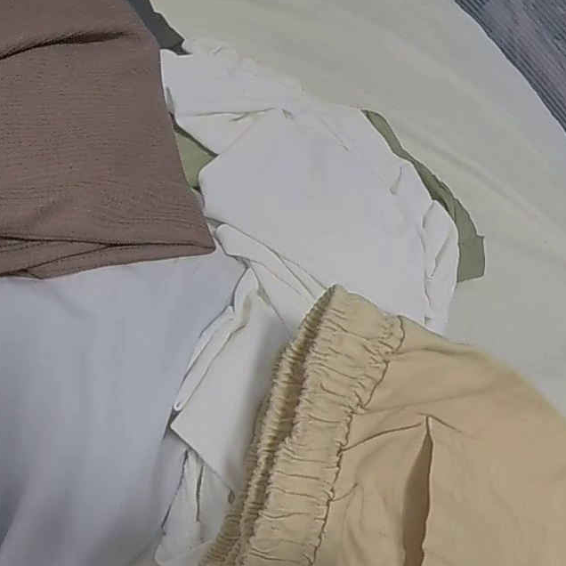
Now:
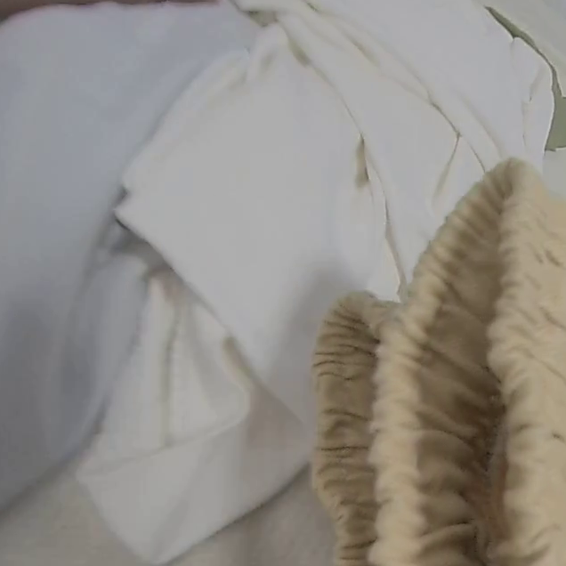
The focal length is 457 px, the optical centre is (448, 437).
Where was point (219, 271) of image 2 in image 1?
[227, 459]
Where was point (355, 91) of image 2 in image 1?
[299, 322]
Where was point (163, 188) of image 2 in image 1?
[194, 411]
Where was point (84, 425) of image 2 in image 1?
[157, 532]
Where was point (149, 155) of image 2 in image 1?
[184, 388]
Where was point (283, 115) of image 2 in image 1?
[256, 351]
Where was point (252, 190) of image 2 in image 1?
[241, 406]
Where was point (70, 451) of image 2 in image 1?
[150, 545]
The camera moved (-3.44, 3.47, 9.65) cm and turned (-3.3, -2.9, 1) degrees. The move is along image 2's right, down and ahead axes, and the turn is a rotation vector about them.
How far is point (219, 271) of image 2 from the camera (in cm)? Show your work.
Same point in image 1: (227, 459)
Lens distortion: too large to triangulate
Estimated depth ~ 8.7 cm
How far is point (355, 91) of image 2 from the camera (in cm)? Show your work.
Same point in image 1: (299, 322)
Lens distortion: too large to triangulate
Estimated depth ~ 11.2 cm
